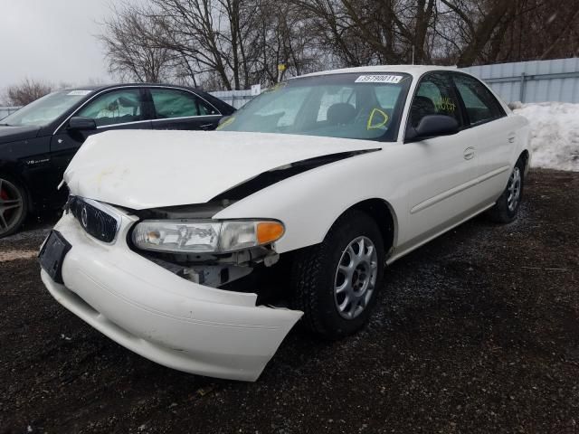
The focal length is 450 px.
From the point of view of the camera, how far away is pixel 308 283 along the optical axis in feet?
6.96

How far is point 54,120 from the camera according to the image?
15.1 ft

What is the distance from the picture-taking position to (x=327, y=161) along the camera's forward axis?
2.28 metres

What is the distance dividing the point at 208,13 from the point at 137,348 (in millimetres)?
24036

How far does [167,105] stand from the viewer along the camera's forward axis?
555cm

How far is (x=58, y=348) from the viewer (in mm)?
2391

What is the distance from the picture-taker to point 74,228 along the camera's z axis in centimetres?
232

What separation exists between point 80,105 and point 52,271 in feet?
10.4

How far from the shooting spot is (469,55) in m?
14.4

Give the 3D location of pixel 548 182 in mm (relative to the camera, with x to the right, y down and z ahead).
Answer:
(3710, -499, 6402)

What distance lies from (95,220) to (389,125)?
1797 millimetres

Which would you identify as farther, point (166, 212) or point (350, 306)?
point (350, 306)

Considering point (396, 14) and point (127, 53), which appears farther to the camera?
point (127, 53)

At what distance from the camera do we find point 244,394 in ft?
6.66

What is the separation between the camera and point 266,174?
2.02 metres

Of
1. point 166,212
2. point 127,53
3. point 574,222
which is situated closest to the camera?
point 166,212

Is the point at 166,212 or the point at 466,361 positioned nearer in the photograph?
the point at 166,212

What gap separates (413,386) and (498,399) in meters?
0.36

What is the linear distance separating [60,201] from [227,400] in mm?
3467

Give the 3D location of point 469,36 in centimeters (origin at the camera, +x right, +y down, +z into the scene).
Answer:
(613, -613, 1520)

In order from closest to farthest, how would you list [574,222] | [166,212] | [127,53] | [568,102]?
[166,212]
[574,222]
[568,102]
[127,53]

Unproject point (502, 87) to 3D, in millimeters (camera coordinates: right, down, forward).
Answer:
(4674, -2848, 9812)

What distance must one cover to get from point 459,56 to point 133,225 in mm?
16644
